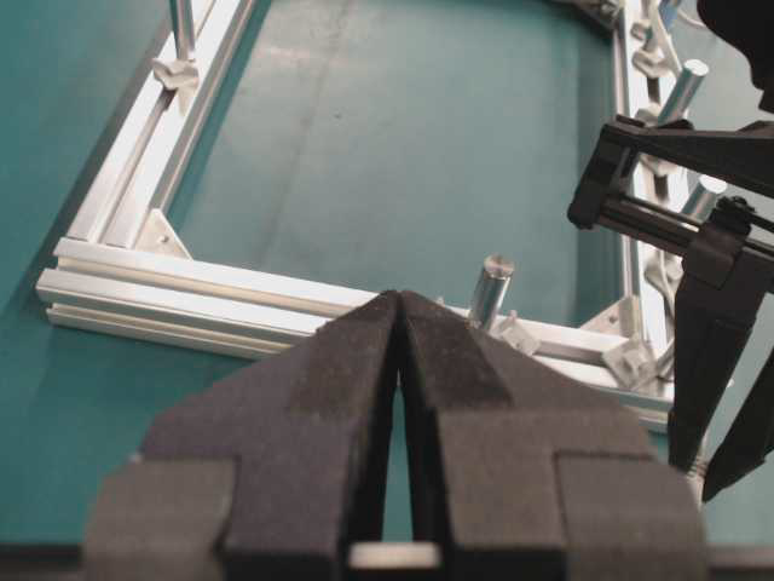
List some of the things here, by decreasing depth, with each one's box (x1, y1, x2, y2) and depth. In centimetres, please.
- white plastic clip: [152, 59, 198, 91]; 41.7 cm
- metal cylindrical peg: [169, 0, 196, 61]; 41.3 cm
- metal cylindrical peg: [657, 59, 709, 125]; 38.7 cm
- white plastic clip: [645, 249, 683, 318]; 37.2 cm
- silver aluminum frame: [36, 0, 674, 432]; 34.9 cm
- metal cylindrical peg: [682, 176, 727, 220]; 34.6 cm
- white plastic clip: [490, 311, 541, 356]; 34.4 cm
- white plastic clip: [602, 334, 658, 391]; 33.9 cm
- metal cylindrical peg: [468, 254, 515, 332]; 30.8 cm

